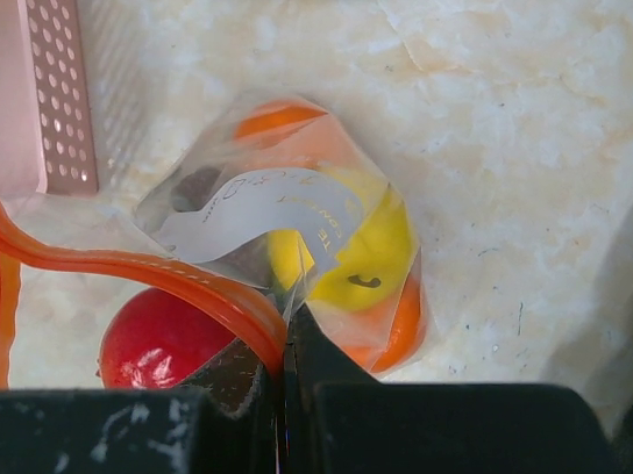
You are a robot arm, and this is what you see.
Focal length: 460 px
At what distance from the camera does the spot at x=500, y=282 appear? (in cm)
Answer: Approx. 34.3 cm.
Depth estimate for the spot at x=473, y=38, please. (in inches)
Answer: Approx. 13.3 in.
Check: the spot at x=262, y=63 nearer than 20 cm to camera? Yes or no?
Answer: No.
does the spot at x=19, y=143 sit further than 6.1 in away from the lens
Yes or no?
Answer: Yes.
